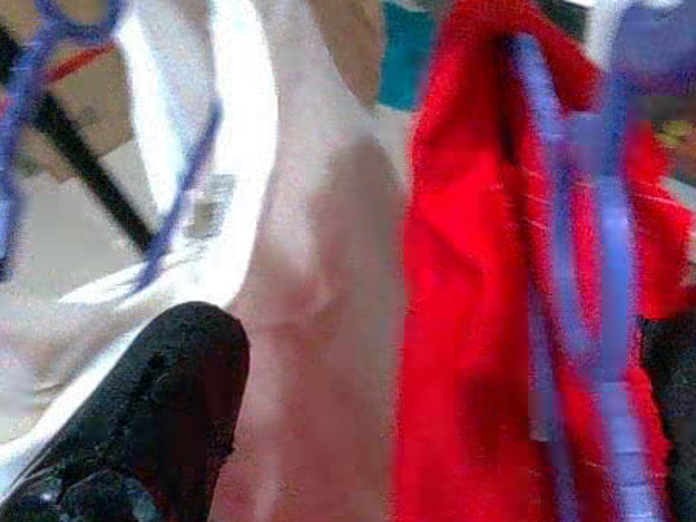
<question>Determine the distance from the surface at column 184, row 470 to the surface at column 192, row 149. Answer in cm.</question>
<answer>20.0 centimeters</answer>
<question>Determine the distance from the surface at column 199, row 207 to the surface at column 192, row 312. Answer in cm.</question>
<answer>15.0 centimeters</answer>
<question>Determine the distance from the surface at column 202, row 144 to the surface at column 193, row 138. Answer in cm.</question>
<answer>1.3 centimeters</answer>
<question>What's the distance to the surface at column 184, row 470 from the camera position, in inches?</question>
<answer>About 2.9 inches.</answer>
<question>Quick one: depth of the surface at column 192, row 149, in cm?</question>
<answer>Depth: 25.7 centimeters.</answer>
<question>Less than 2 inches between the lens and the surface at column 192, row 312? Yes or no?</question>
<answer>No.</answer>
